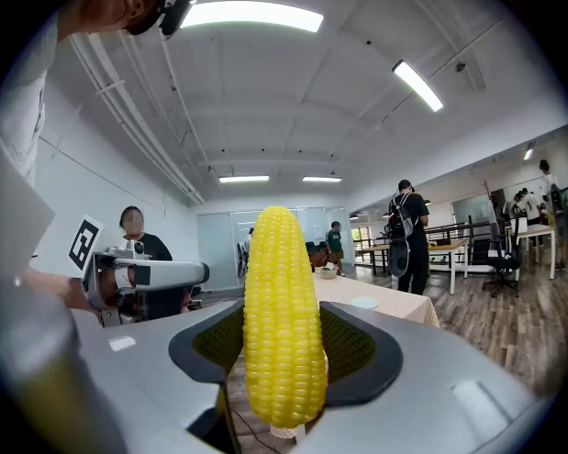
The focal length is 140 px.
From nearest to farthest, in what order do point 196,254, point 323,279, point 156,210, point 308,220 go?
point 323,279
point 156,210
point 196,254
point 308,220

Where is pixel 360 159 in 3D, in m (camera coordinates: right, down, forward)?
(2.584, -2.320, 4.096)

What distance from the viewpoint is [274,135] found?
2.91m

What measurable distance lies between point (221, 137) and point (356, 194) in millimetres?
4577

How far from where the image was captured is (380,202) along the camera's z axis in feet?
12.87

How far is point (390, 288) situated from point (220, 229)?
4351mm

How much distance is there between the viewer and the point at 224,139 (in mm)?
2759

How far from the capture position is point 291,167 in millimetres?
4102

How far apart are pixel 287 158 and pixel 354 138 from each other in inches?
75.88

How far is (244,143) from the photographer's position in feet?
9.91

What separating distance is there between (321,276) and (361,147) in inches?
160.61

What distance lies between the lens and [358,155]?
388.6 centimetres

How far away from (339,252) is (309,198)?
209.9 centimetres

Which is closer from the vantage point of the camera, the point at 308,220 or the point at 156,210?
the point at 156,210

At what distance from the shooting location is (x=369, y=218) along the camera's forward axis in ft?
20.14

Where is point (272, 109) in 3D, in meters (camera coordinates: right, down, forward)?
(-0.211, -2.273, 2.209)

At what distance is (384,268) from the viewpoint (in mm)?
3161

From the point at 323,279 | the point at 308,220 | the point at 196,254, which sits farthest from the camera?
the point at 308,220

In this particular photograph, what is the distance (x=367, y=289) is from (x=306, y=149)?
148.25 inches

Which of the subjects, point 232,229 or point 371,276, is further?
point 232,229

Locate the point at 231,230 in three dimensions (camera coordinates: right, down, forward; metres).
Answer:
(-1.523, 0.104, 3.879)

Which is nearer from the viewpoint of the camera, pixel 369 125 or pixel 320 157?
pixel 369 125

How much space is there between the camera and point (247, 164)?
360.2 centimetres
